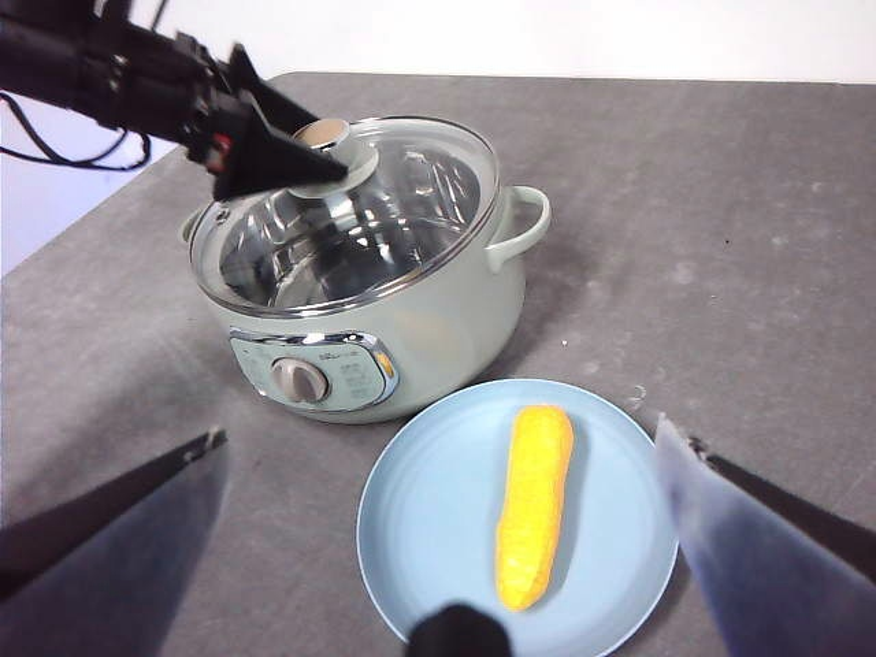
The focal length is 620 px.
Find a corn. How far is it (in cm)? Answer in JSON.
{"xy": [527, 533], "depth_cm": 36.4}
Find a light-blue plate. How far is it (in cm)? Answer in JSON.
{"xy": [430, 507], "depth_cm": 41.6}
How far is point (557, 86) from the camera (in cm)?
79.7
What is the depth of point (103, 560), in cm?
8.8
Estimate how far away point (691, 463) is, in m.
0.117
